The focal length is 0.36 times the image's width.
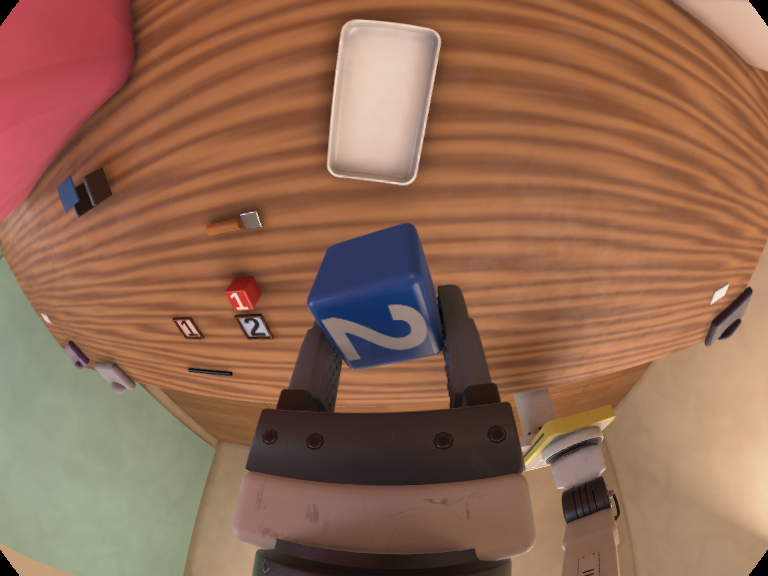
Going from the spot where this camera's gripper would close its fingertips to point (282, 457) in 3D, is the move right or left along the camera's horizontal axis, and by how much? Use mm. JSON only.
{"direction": "left", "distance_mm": 29}

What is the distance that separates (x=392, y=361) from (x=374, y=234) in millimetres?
50

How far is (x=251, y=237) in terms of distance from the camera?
36.4 centimetres

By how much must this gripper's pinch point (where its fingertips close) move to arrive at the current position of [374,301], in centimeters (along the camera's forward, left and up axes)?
(-4.5, 0.6, 0.3)

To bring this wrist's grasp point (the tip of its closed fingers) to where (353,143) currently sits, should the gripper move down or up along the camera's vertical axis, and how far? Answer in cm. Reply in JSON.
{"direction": "up", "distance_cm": 16.9}

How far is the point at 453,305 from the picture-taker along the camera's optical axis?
0.11m

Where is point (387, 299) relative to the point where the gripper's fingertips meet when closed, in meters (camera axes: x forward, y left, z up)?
(-0.045, 0.002, 0.003)

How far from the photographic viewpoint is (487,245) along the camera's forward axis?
36.0 centimetres

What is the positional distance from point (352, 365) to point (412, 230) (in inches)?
2.24

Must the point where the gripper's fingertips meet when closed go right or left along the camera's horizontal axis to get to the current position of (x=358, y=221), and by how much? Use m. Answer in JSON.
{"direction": "left", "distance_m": 0.036}

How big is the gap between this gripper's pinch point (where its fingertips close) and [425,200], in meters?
0.23

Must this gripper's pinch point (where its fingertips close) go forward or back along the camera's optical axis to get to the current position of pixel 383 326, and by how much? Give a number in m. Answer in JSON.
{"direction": "back", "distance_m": 0.038}

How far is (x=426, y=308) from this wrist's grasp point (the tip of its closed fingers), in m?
0.04

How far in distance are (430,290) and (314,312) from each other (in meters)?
0.04

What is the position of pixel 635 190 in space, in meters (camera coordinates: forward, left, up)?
(0.281, -0.377, 0.146)

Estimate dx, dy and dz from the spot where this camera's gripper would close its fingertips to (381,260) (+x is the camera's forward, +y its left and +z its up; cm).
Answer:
(-3.9, 0.4, 1.6)

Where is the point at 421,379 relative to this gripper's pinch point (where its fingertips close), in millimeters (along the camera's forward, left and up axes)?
(421, -74, -181)

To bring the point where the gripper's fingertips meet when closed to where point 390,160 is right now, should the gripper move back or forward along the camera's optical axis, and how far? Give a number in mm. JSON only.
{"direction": "forward", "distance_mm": 165}

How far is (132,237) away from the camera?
0.36 metres

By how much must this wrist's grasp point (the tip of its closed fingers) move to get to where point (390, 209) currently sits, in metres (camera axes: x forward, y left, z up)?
(0.206, -0.004, 0.104)
